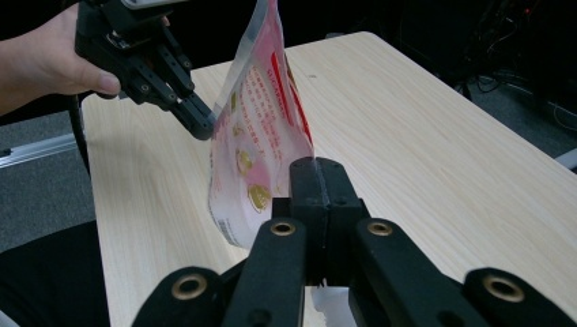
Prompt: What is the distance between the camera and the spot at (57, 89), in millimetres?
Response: 278 mm

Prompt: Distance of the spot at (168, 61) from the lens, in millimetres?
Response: 266 mm

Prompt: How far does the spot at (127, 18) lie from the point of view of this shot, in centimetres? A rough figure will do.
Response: 22 cm

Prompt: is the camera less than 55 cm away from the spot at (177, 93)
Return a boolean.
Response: True

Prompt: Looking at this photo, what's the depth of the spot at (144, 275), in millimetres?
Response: 302 mm

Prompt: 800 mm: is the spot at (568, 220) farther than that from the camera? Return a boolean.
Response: False

